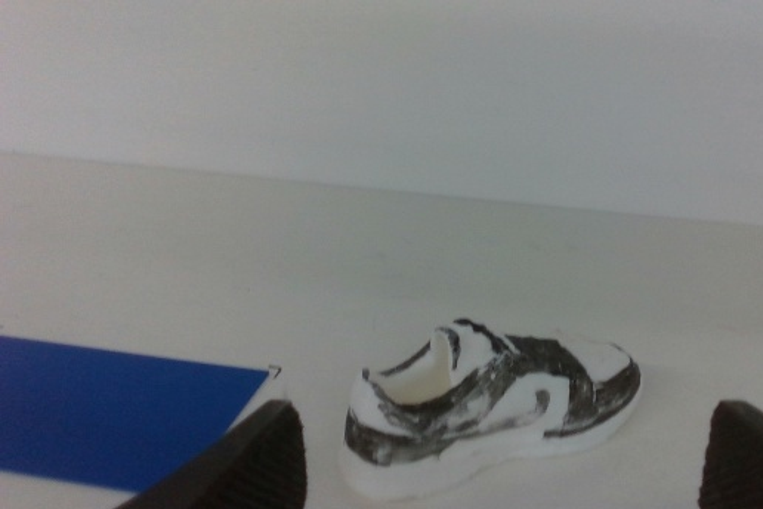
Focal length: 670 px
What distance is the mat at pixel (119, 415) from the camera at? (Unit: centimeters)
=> ~36.5 centimeters
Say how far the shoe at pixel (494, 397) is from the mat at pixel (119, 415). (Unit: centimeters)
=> ~20.6 centimeters
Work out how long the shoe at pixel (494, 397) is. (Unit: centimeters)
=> ~16.5 centimeters
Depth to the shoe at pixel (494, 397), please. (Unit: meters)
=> ~0.333 meters
